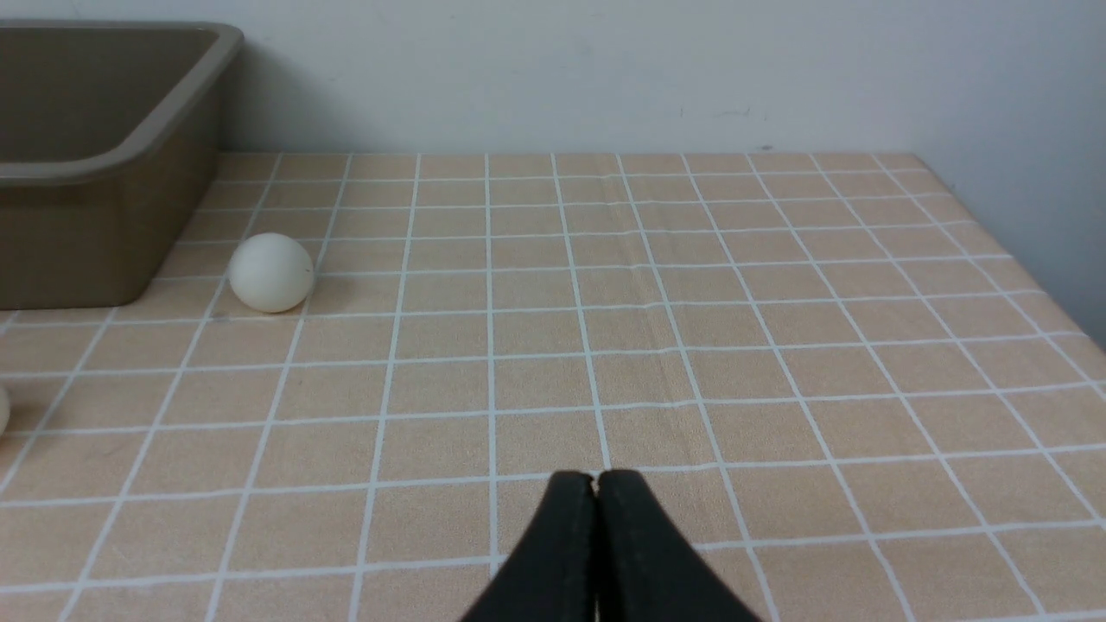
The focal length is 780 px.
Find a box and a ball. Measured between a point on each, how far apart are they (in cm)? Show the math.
Box: at (103, 174), depth ~ 34.4 cm
Ball: at (270, 272), depth ~ 39.1 cm
Difference across the image ~ 6.8 cm
Depth difference = 39.1 - 34.4 = 4.7 cm
Total distance = sqrt(difference across the image**2 + depth difference**2) = sqrt(6.8**2 + 4.7**2) = 8.3 cm
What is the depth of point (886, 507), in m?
0.313
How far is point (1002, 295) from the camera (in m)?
0.431
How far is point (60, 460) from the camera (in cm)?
32.8
